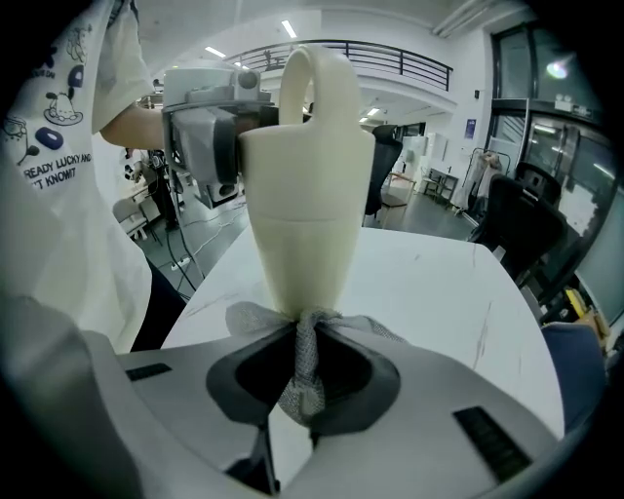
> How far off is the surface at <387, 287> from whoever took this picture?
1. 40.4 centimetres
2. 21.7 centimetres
2
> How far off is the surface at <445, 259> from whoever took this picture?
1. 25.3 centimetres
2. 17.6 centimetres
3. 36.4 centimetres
1
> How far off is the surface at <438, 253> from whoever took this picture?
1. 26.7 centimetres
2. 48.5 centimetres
1
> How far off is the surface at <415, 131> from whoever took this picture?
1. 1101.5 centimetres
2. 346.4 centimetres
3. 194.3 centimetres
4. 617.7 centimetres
2
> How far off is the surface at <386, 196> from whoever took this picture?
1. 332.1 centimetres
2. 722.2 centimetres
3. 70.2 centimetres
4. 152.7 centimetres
4
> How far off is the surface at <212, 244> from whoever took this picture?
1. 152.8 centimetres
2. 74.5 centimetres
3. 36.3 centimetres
1
